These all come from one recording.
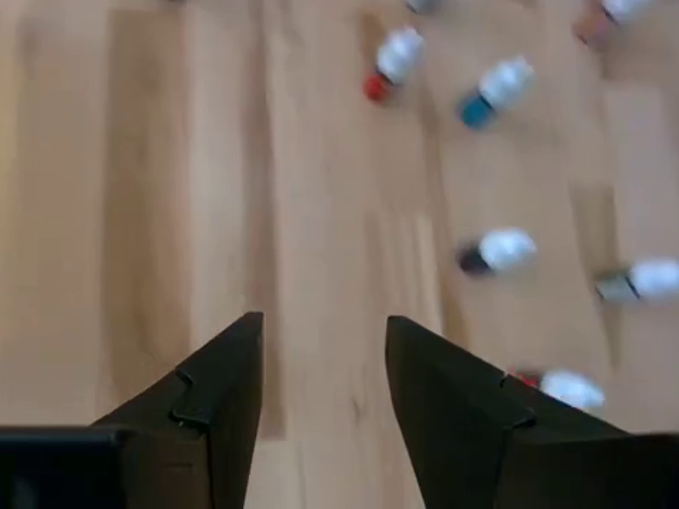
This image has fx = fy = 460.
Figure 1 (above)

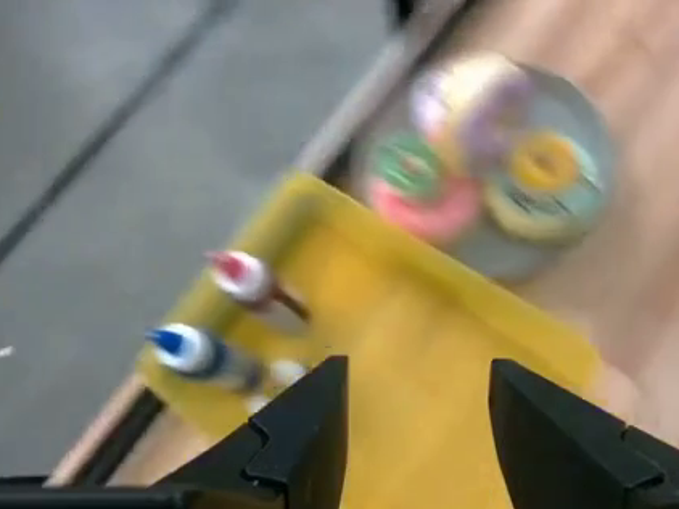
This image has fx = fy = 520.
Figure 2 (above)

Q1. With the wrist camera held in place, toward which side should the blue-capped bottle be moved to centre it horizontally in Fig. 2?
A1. Right.

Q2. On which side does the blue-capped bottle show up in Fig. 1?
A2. Right.

